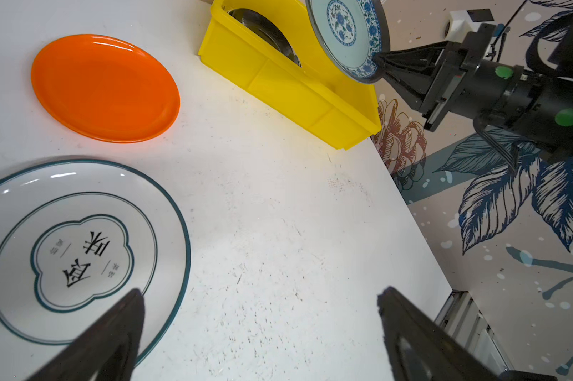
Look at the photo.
**Question:** Report fingertip-to-yellow plastic bin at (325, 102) range. Use inches. Just the number.
**Answer:** 15.3

**Question:** Identify whether the orange plate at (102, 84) is left or right of the gripper in the image.
**Answer:** left

**Question:** I need the approach-axis distance from the fingertips to the orange plate. Use inches. Just the number.
**Answer:** 9.6

**Question:** How much higher or lower than the tool line is the orange plate, as seen by the wrist camera? Use inches.
**Answer:** 1.3 up

